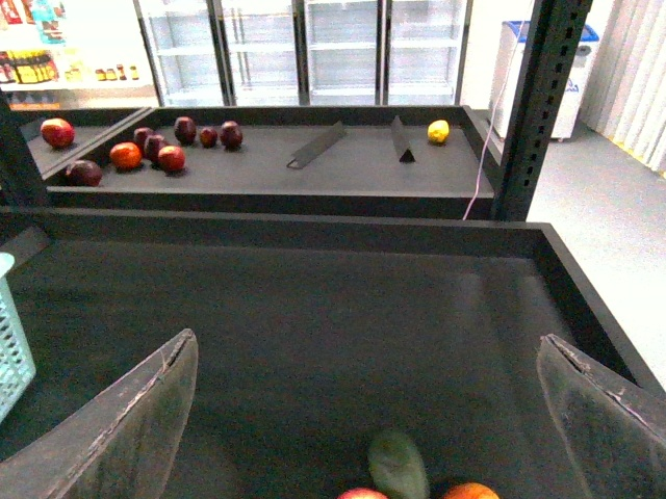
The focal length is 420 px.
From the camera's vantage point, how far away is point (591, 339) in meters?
0.593

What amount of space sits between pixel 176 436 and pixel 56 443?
28 mm

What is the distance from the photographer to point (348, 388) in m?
0.570

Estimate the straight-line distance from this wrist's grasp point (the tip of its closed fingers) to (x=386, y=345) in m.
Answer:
0.551

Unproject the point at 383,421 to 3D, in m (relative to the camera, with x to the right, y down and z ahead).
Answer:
(0.064, 0.213, 0.525)

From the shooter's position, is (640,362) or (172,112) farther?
(172,112)

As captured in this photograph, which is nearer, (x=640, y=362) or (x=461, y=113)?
(x=640, y=362)

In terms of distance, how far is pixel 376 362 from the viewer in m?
0.609

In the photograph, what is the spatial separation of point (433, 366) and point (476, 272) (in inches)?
9.92

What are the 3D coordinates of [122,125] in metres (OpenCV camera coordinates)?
(-0.689, -0.422, 1.343)

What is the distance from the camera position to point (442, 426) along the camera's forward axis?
516 millimetres

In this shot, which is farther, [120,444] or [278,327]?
[278,327]

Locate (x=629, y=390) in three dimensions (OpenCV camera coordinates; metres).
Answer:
(0.056, 0.026, 0.078)

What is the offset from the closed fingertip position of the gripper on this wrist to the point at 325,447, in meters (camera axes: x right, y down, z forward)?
(-0.017, 0.210, 0.395)

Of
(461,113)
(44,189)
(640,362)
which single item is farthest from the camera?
(461,113)

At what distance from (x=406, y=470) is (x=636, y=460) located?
400 mm

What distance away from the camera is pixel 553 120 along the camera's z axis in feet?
2.387

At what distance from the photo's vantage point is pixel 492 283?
2.469 ft

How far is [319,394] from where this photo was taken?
22.12 inches

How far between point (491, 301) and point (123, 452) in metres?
0.717

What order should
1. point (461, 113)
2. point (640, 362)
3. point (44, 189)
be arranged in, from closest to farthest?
point (640, 362)
point (44, 189)
point (461, 113)

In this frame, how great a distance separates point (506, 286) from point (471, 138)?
0.723 meters

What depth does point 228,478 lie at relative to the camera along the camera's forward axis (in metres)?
0.467

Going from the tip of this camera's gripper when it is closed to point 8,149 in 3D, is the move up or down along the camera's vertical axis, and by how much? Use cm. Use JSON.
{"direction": "up", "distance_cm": 24.4}

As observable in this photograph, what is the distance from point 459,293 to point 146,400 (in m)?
0.707

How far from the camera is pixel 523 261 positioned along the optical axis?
0.808 m

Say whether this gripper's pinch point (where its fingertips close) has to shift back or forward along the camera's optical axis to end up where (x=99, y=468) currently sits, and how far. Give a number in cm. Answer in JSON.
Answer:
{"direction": "back", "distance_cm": 3.7}
